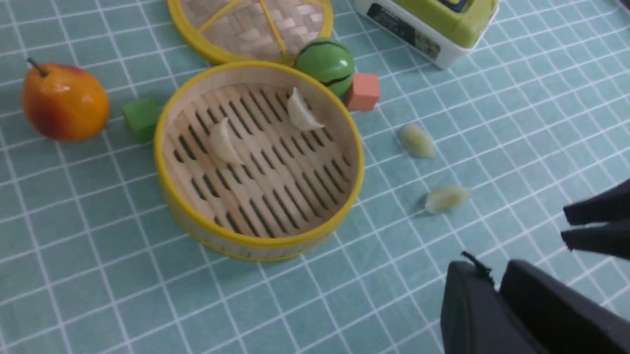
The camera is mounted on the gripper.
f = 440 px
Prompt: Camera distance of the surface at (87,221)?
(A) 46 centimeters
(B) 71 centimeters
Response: A

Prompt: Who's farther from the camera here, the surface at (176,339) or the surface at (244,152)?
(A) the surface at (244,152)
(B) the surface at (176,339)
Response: A

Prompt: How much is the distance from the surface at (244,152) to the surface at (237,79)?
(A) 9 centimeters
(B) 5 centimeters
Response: A

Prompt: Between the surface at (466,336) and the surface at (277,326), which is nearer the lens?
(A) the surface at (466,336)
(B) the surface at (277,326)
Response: A

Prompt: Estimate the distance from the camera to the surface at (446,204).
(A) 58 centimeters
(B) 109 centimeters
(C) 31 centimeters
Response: A

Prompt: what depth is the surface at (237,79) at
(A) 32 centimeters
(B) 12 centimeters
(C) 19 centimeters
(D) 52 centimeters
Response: D

